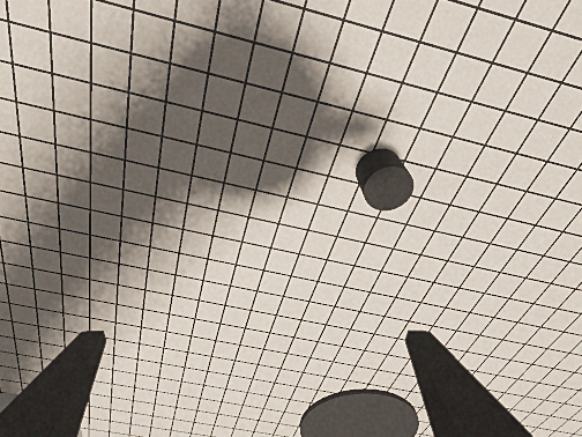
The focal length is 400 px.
I'd like the distance from the camera to point (66, 258).
A) 21.1 cm
B) 33.6 cm

A) 21.1 cm

Nearer to camera: the cap at (383, 179), or the coaster at (359, 424)?
A) the coaster
B) the cap

B) the cap

Is point (204, 266) at a shallower depth than point (83, 30)?
A) Yes
B) No

B) No

closest to cam between point (2, 141) and point (47, 2)?
A) point (47, 2)
B) point (2, 141)

A) point (47, 2)

How far does the camera sit from point (355, 80)?
A) 11.1 cm
B) 17.2 cm

B) 17.2 cm

